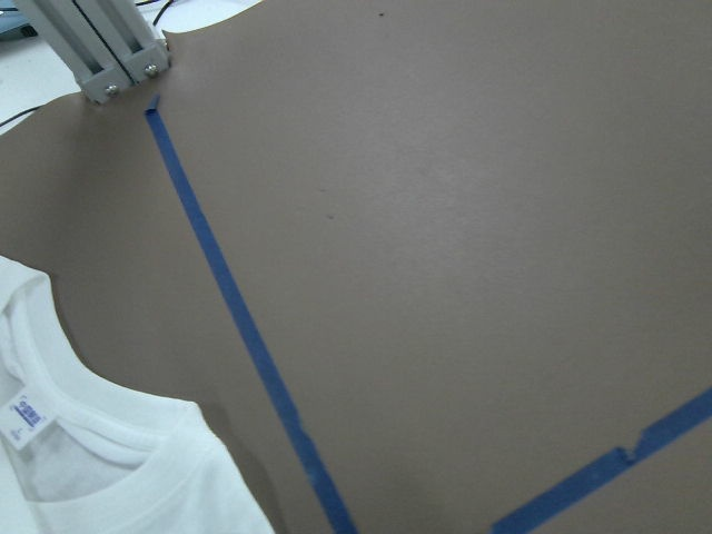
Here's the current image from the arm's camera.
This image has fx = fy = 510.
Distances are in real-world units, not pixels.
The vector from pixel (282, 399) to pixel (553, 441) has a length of 13.4 centimeters.
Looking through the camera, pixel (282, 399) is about 26.9 centimeters away.
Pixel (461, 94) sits 33.8 centimeters from the camera.
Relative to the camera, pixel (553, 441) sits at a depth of 23.4 centimeters.
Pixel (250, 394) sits 27.4 centimeters from the camera.
